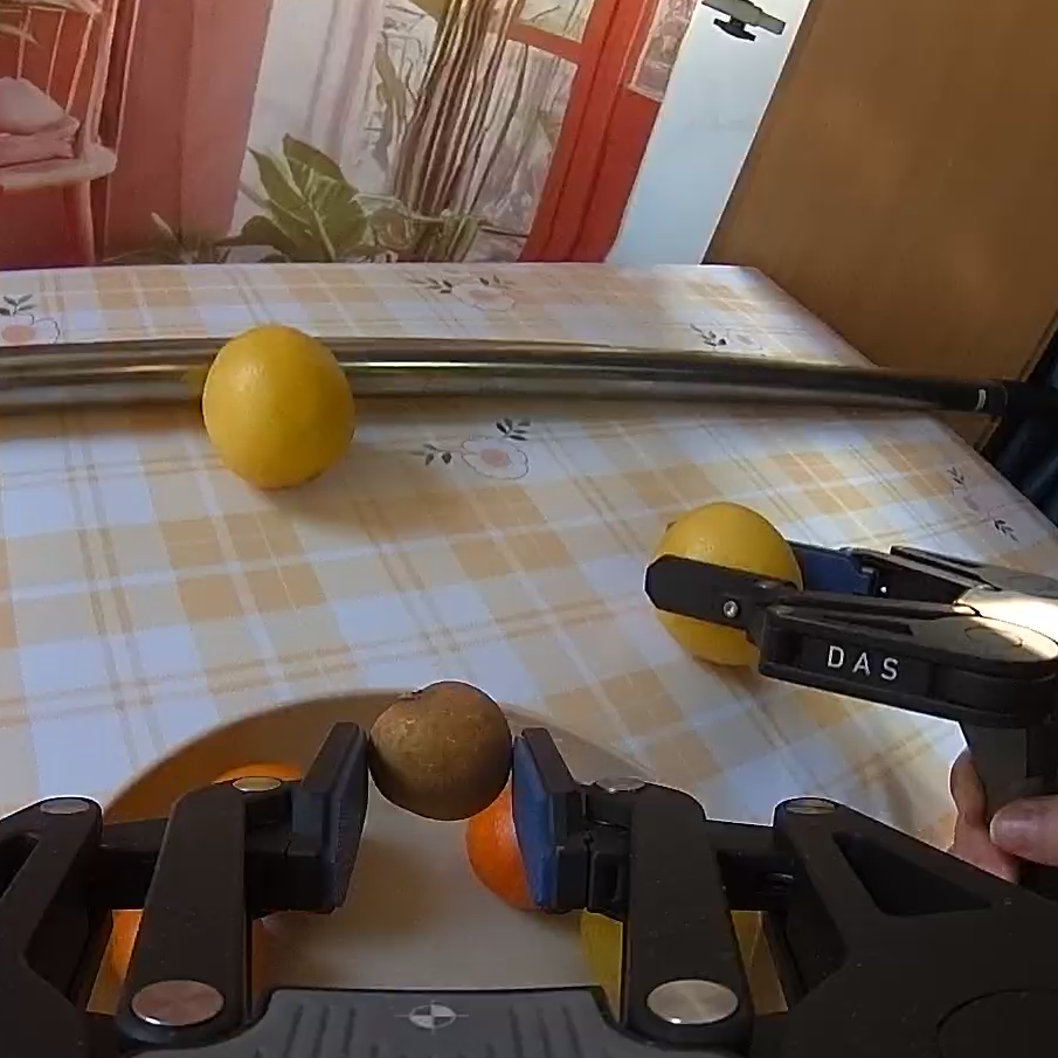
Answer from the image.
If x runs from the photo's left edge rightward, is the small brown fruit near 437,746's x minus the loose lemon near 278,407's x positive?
yes
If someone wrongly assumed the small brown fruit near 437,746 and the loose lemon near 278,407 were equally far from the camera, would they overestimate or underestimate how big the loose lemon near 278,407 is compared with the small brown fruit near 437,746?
underestimate
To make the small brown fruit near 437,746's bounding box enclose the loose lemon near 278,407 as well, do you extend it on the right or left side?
left
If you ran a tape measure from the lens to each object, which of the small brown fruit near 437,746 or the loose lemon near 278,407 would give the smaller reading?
the small brown fruit
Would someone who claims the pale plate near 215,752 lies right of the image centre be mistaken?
yes
